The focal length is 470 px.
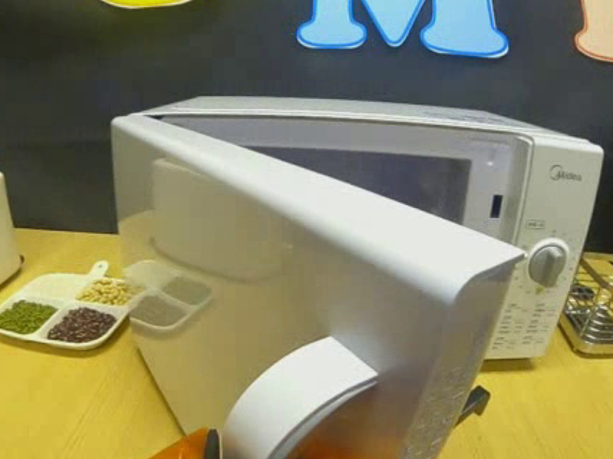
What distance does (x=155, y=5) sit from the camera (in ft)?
2.262

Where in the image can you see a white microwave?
[537,187]

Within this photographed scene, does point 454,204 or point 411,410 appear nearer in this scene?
point 411,410

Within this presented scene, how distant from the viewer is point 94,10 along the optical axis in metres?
0.679

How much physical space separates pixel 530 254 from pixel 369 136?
0.580 feet

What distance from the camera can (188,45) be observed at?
715mm

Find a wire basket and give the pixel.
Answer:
(602, 304)

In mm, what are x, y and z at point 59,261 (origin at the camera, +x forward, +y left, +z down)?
(633, 368, 54)

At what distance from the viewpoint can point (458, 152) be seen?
366 mm

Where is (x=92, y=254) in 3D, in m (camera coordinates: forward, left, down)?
(0.668, 0.327, 0.043)

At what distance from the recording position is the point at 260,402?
115 mm

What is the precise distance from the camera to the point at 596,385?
14.92 inches

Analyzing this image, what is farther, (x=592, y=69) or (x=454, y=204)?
(x=592, y=69)

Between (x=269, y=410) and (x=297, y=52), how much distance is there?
2.379 ft

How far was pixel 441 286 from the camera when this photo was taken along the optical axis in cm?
9.8

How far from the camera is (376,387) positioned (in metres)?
0.115

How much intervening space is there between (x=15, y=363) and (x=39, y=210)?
49.0 centimetres

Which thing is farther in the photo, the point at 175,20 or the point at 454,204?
the point at 175,20

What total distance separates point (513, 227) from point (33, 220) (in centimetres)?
79.9
